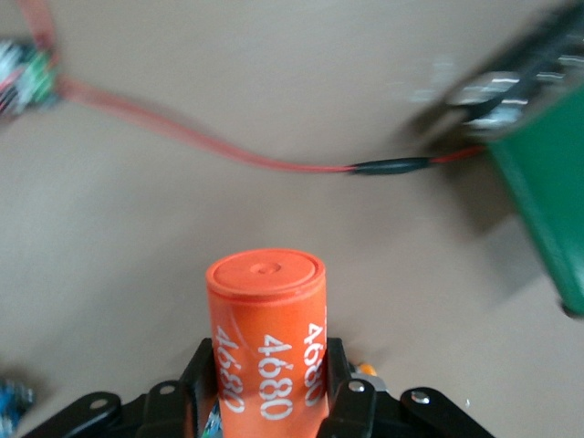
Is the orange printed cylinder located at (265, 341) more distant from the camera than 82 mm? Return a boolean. True
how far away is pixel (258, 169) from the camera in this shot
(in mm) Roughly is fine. 245
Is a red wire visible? Yes, a red wire runs across the surface.
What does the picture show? An orange cylinder printed with 4680 sits between black gripper jaws, with a red wire and a green object on a pale surface behind it.
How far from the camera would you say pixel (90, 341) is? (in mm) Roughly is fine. 269
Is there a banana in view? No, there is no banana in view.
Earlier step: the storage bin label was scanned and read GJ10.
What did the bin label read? The bin label read GJ10.
